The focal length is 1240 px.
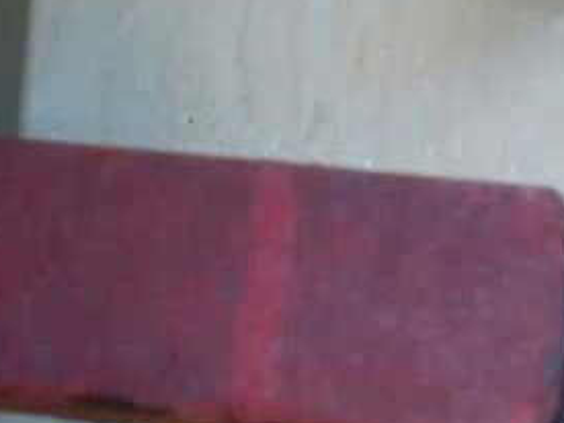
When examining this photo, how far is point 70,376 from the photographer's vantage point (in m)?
0.077

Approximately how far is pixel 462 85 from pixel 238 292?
0.232m

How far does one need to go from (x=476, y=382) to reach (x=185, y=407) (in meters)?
0.017

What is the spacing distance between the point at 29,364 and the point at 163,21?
0.777 feet

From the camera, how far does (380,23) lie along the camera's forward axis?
307mm

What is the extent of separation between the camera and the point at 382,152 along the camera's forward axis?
0.298 m

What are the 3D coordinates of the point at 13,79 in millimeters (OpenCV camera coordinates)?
(-60, -30, 286)

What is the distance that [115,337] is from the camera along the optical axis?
0.254 feet

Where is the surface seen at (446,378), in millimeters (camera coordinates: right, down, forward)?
(10, 10, 74)

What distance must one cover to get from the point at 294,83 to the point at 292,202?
226 millimetres

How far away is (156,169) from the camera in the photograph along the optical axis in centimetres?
8.1

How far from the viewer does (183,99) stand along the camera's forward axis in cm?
30.2

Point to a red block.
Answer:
(255, 296)

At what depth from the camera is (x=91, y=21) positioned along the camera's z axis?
0.308m

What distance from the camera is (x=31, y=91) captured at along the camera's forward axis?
0.993 ft
